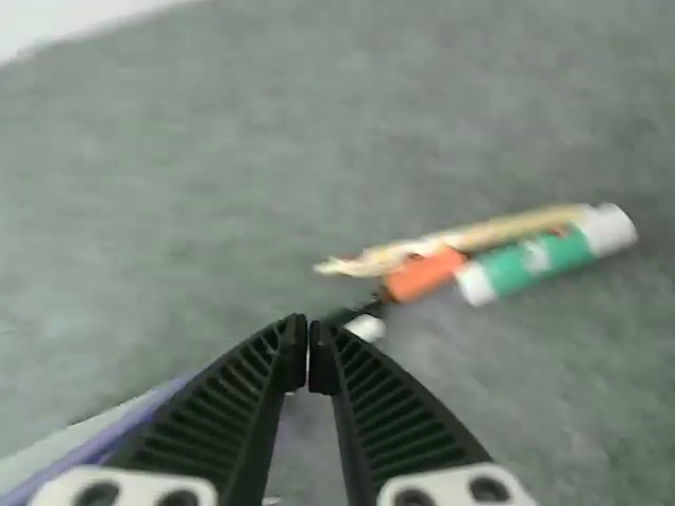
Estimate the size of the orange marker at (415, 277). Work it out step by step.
Actual size ≈ 4.5 cm
Edges: (388, 291), (462, 254)
Size in pixels = √((462 - 388)² + (291 - 254)²) = 83 px
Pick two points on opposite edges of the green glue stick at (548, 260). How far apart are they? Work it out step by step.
Actual size ≈ 2.1 cm
Edges: (538, 236), (554, 274)
Size in pixels = √((554 - 538)² + (274 - 236)²) = 41 px
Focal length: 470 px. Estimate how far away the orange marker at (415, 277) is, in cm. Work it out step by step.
Depth = focal length × actual size / size in pixels = 470 × 4.5 / 83 = 25.5 cm
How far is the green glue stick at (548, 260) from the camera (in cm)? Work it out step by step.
Depth = focal length × actual size / size in pixels = 470 × 2.1 / 41 = 24.1 cm
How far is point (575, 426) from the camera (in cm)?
22.1
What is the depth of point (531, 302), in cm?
24.2
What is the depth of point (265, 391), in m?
0.102
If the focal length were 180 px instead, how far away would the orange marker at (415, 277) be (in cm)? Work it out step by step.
Depth = focal length × actual size / size in pixels = 180 × 4.5 / 83 = 9.8 cm
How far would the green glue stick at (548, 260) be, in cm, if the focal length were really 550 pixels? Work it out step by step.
Depth = focal length × actual size / size in pixels = 550 × 2.1 / 41 = 28.2 cm
